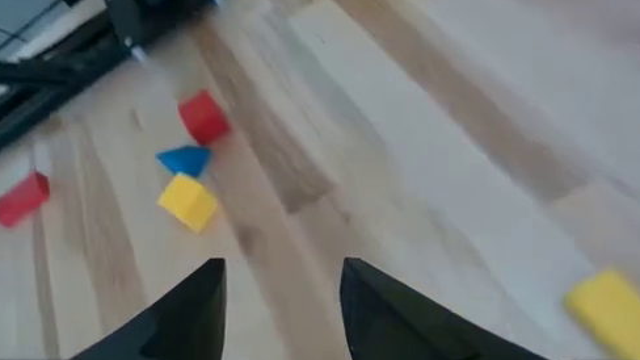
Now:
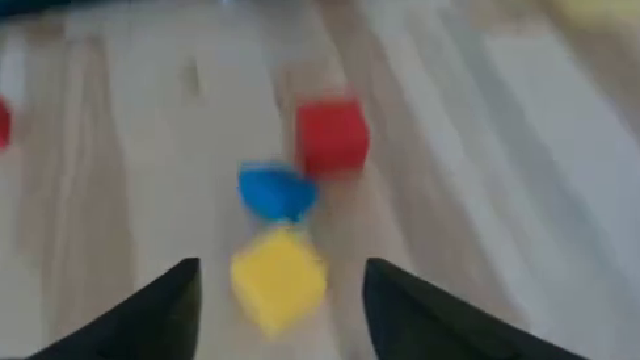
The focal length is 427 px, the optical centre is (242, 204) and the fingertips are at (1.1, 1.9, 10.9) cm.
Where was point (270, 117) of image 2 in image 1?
[178, 122]
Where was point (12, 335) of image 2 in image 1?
[78, 291]
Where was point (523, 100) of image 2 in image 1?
[317, 52]
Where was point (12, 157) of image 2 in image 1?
[54, 201]
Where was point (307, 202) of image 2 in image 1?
[205, 160]
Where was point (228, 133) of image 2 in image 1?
[159, 139]
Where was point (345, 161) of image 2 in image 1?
[218, 129]
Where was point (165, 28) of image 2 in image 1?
[114, 94]
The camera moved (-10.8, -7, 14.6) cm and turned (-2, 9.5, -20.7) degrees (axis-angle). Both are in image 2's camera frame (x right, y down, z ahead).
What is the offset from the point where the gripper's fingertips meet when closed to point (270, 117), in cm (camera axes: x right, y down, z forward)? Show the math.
In image 1: (178, 122)
Lens distortion: small
Corrected for the turn = (178, 122) rotated by (2, -9.5, 20.7) degrees = (142, 73)
Disparity in x = 142 - 270 = -128 px
Pixels from centre = 142 - 242 = -100 px
Depth = (focal length * move right - pixels from centre * move ahead) / disparity = (427 * (-10.8) - (-100) * 14.6) / (-128) = (-4611.6 - (-1460)) / (-128) = -3151.6 / (-128) = 24.6 cm
Right of the camera = (x - centre x) * depth / focal length = (270 - 242) * 24.6 / 427 = 1.6 cm
Down from the camera = (y - centre y) * depth / focal length = (117 - 204) * 24.6 / 427 = -5.0 cm
Offset = (right, down, depth) - fingertips = (1.6, -5.0, 24.6) - (1.1, 1.9, 10.9) = (0.5, -6.9, 13.7) cm
Is that point where the fingertips would close? no
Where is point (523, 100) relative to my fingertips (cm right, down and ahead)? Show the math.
In image 1: (317, 52)
Lens distortion: small
Corrected for the turn = (317, 52) rotated by (2, -9.5, 20.7) degrees = (298, 63)
Disparity in x = 298 - 523 = -225 px
Pixels from centre = 298 - 242 = 56 px
Depth = (focal length * move right - pixels from centre * move ahead) / disparity = (427 * (-10.8) - 56 * 14.6) / (-225) = (-4611.6 - 817.6) / (-225) = -5429.2 / (-225) = 24.1 cm
Right of the camera ~ 16.1 cm
Down from the camera ~ -5.9 cm
Offset = (right, down, depth) - fingertips = (16.1, -5.9, 24.1) - (1.1, 1.9, 10.9) = (15.0, -7.8, 13.2) cm
Is that point where the fingertips would close? no
